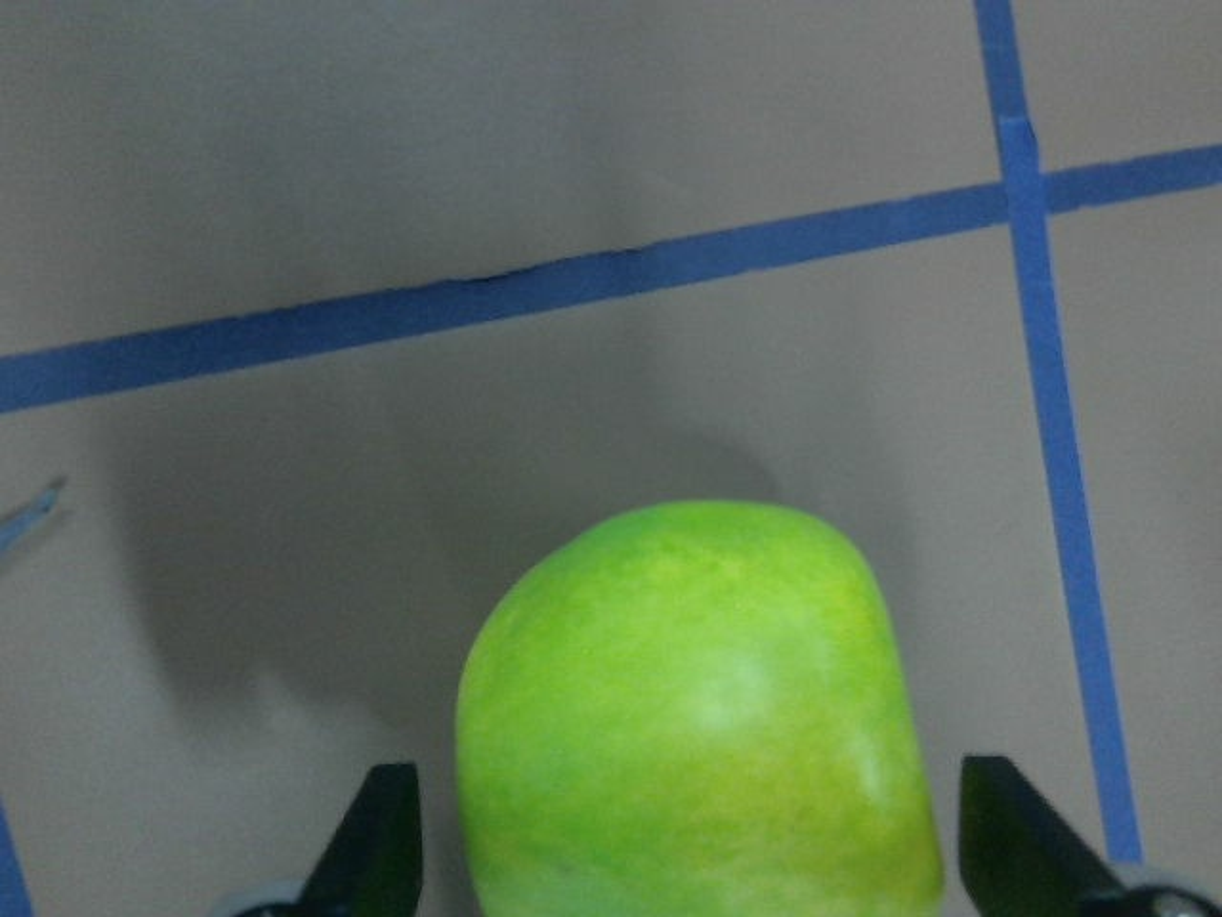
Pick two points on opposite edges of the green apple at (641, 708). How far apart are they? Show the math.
Physical span ≈ 8.0 cm
Edges: (457, 708), (907, 708)
Span in pixels = 907 - 457 = 450 px
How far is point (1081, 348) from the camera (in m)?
0.212
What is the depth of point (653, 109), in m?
0.185
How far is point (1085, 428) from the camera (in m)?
0.214
